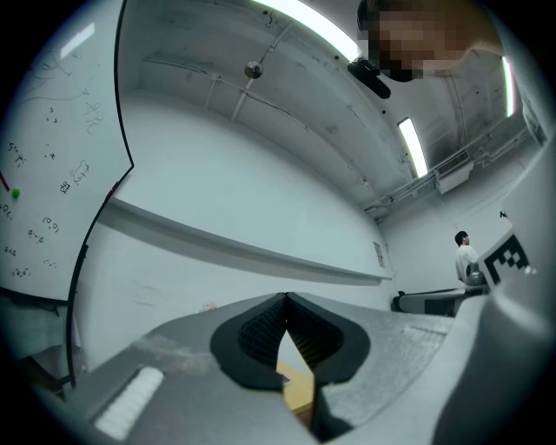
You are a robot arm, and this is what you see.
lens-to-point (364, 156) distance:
1.9m
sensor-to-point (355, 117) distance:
1.4m
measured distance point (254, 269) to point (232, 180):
0.8m
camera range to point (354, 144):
1.7m
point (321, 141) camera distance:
1.6m
